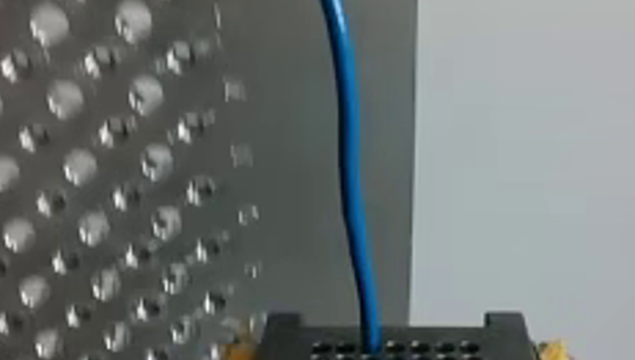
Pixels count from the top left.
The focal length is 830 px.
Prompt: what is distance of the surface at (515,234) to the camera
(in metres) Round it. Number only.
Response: 1.05

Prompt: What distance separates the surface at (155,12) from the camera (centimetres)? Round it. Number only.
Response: 21

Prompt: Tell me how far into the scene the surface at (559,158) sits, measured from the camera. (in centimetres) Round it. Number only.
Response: 100

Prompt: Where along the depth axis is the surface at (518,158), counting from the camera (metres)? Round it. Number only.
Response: 0.99

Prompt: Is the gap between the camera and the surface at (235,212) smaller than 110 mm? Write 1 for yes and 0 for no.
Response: 0

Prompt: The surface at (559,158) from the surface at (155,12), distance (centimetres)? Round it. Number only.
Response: 85

